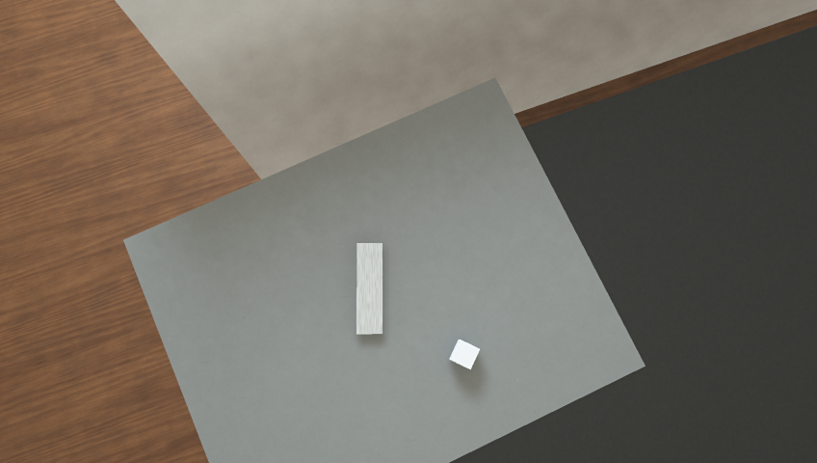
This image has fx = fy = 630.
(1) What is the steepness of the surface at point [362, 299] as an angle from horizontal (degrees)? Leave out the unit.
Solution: 0
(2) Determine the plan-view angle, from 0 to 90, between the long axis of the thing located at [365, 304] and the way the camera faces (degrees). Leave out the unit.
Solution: 3
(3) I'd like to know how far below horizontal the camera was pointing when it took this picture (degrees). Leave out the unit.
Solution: 79
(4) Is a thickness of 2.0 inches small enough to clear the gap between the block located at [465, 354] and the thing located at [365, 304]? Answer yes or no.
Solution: yes
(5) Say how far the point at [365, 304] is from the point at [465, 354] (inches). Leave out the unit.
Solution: 5.2
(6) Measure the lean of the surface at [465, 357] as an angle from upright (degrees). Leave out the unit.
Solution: 90
